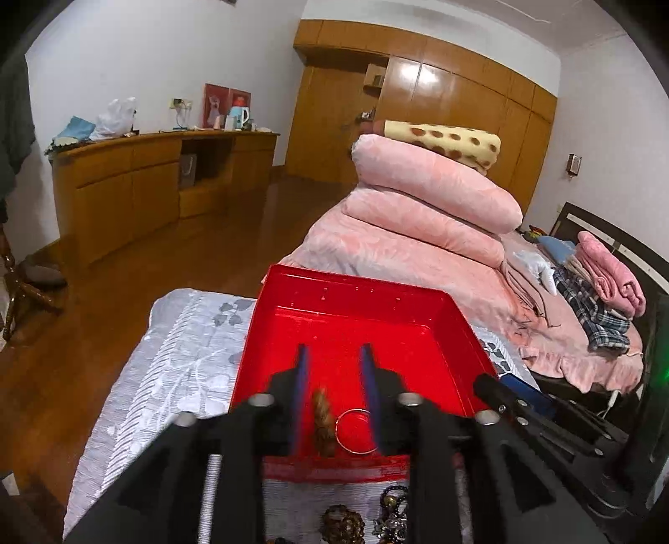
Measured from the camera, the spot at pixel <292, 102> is 3052 mm away.
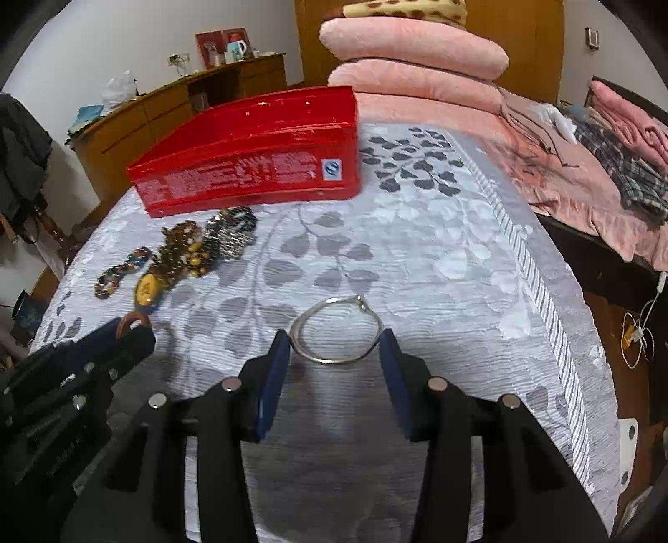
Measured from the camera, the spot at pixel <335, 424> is 107 mm away.
